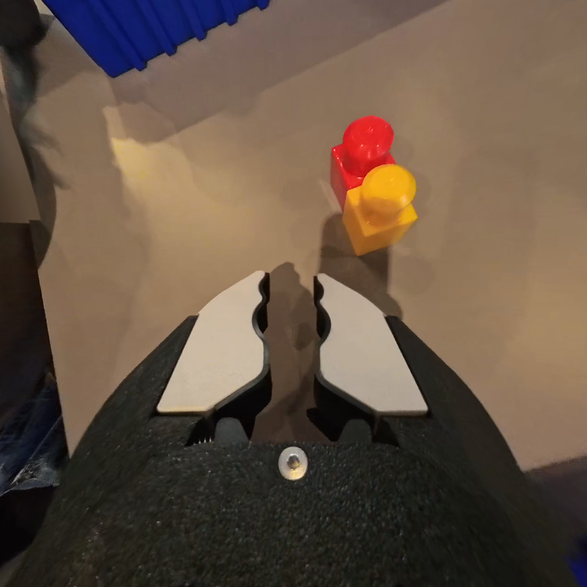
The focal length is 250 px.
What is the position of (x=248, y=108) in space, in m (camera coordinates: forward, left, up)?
(0.213, 0.039, 0.160)

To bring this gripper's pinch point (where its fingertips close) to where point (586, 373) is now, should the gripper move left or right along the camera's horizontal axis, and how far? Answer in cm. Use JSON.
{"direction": "right", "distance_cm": 17.7}

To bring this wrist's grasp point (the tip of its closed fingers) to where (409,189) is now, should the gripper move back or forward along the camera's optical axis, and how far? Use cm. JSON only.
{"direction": "back", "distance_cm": 2.0}

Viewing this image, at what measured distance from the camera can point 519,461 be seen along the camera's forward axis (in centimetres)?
14.5

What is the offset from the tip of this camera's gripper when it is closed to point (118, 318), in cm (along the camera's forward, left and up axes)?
(5.3, 13.8, -3.0)

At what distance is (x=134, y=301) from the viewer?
0.196 m

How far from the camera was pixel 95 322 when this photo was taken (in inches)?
7.78

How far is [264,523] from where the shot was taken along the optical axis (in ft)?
0.134

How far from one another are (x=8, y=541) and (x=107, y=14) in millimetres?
563

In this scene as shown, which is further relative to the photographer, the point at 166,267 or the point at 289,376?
the point at 166,267

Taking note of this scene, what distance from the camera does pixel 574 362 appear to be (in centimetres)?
15.0

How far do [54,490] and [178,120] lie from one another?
475mm

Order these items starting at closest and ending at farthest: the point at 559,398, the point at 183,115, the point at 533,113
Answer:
the point at 559,398 → the point at 533,113 → the point at 183,115

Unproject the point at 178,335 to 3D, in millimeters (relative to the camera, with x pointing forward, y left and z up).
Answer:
(84, 39, -14)

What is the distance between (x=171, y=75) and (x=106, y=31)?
0.166 feet

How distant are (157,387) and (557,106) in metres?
0.300

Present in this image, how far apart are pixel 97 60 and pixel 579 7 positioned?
39.6 cm

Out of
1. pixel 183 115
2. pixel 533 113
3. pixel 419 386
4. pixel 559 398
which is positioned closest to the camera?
pixel 419 386

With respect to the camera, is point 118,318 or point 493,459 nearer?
point 493,459

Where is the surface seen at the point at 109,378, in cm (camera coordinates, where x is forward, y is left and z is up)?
(18.8, 14.0, -6.5)

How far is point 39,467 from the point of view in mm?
273

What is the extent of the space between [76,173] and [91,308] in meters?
0.129

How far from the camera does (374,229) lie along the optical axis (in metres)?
0.142

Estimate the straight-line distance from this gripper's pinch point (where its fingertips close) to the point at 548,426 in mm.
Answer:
177

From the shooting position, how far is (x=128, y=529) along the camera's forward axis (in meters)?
0.040

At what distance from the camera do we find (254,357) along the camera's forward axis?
0.250 feet

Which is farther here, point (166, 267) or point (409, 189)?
point (166, 267)
